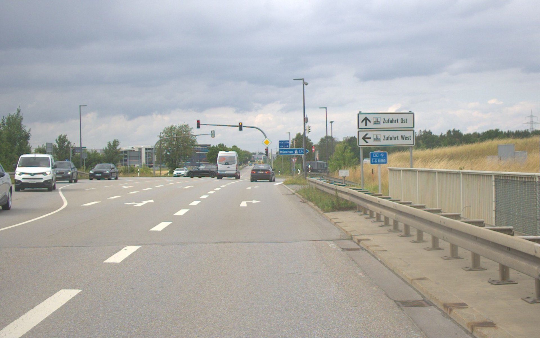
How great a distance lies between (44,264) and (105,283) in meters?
2.61

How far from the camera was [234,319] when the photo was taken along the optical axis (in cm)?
927

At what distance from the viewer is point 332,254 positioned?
15.6 metres

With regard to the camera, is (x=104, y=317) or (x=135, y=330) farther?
(x=104, y=317)

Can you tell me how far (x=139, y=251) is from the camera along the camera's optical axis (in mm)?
16021

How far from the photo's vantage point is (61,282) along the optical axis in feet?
39.1

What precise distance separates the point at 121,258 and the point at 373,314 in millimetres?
6430

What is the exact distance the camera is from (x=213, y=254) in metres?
15.6

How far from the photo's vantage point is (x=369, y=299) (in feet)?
34.5

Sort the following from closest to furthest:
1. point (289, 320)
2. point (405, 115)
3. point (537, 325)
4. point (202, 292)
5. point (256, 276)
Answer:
point (537, 325), point (289, 320), point (202, 292), point (256, 276), point (405, 115)

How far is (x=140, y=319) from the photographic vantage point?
9.19 metres

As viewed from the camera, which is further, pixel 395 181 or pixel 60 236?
pixel 395 181

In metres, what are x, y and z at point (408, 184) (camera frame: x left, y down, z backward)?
(-3.46, 0.46, -23.75)

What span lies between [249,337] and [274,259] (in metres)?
6.72

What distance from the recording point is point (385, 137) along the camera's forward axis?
28912 mm

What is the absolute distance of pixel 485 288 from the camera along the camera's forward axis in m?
10.6

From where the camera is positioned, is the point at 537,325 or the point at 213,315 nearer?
the point at 537,325

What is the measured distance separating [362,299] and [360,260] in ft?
13.5

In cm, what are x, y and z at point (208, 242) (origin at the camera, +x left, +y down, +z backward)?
(112, 143, -1813)

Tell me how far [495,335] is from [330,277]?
466 centimetres

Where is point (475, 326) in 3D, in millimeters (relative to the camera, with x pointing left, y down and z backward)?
(-1799, 1384, -8366)

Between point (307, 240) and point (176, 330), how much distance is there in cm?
1026

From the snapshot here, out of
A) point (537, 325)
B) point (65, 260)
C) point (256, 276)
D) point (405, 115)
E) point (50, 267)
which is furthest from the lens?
point (405, 115)
